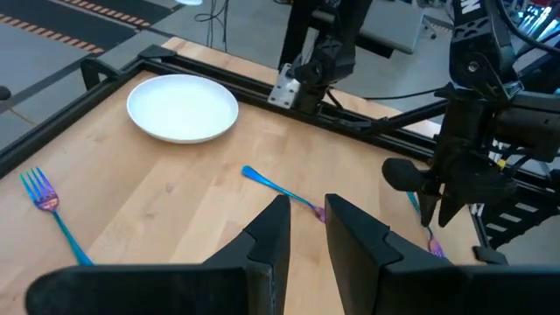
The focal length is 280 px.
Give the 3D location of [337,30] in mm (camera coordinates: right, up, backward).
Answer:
(95, 224, -486)

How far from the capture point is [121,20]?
243.7cm

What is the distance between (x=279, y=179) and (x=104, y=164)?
271 mm

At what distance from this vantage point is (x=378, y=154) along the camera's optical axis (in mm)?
595

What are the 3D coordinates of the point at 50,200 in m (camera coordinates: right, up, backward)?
(-0.300, -0.052, -0.362)

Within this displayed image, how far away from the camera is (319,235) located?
0.425 meters

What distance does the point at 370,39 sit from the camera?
0.961 meters

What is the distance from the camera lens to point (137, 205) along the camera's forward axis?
39.1cm

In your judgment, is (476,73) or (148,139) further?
(148,139)

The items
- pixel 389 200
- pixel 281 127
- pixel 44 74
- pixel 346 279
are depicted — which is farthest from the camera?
pixel 44 74

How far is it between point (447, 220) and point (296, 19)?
0.840 meters

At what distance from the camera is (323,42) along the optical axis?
506mm

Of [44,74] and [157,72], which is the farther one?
[44,74]

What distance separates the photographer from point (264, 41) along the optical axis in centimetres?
269.4

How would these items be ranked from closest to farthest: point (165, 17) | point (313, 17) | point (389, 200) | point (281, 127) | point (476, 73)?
point (476, 73), point (389, 200), point (281, 127), point (313, 17), point (165, 17)

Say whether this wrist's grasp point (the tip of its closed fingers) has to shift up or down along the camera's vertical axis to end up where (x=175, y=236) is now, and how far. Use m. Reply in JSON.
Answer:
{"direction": "down", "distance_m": 0.082}

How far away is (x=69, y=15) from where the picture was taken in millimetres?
2320

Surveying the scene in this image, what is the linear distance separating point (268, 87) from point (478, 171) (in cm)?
43.6

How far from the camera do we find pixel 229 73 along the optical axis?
65.0cm

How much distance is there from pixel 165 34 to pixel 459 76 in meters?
2.615

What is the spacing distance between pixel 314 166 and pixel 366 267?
0.463 metres

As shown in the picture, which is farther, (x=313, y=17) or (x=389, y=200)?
(x=313, y=17)

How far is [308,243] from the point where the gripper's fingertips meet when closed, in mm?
319

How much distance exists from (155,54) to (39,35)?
2.156 metres

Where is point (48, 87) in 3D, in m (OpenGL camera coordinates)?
(-1.408, 0.436, -1.688)

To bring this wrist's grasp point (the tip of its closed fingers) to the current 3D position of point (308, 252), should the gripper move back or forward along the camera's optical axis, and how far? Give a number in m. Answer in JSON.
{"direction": "forward", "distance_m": 0.292}

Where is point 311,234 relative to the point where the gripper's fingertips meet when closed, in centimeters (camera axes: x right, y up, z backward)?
(3.4, -9.1, -31.5)
